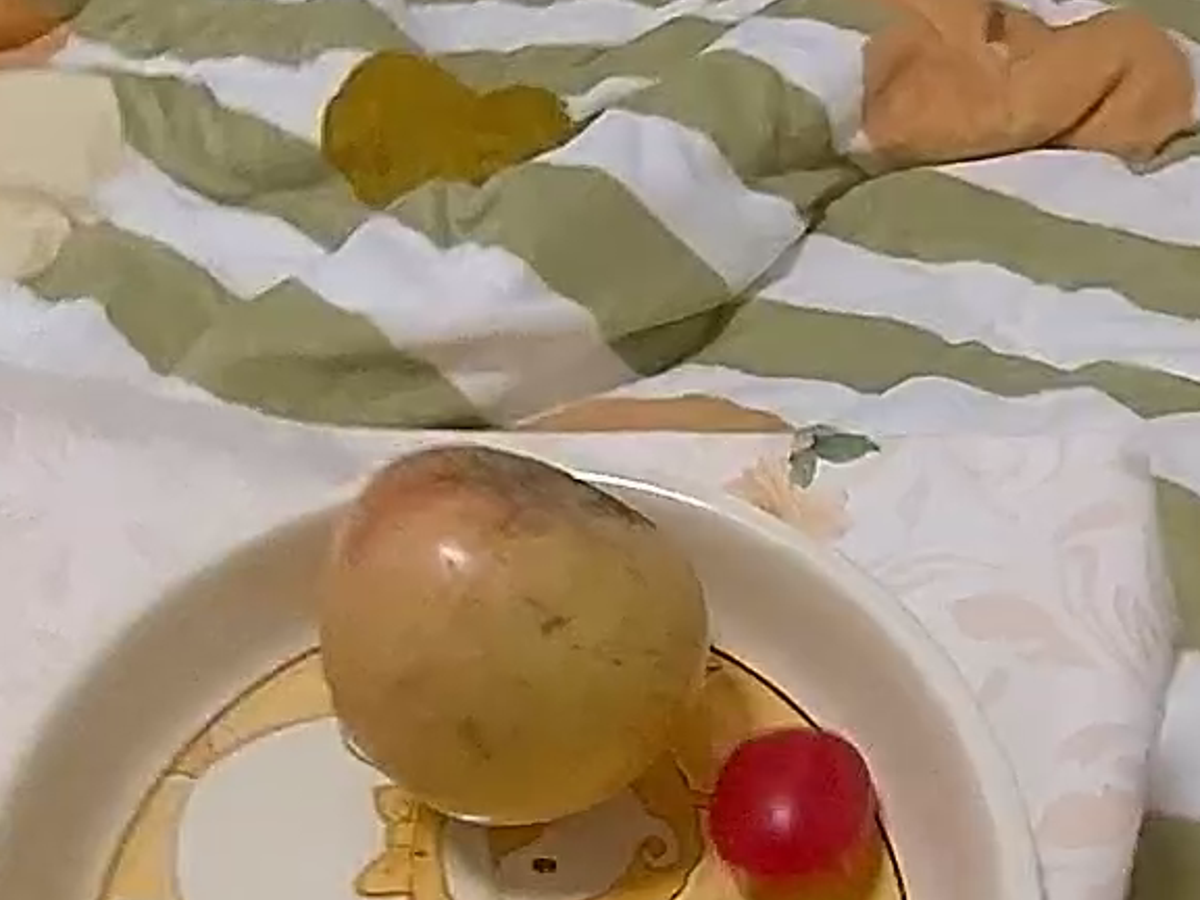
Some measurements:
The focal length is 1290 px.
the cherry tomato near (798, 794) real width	30 mm
